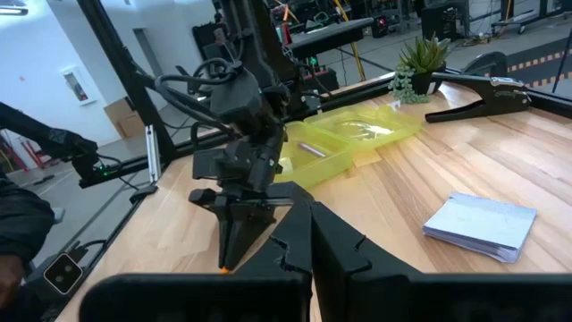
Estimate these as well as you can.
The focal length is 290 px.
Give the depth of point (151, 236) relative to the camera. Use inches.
18.1
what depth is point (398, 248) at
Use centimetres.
29.1
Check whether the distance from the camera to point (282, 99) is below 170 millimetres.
No
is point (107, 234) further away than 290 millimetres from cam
Yes
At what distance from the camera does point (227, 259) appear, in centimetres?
33.6
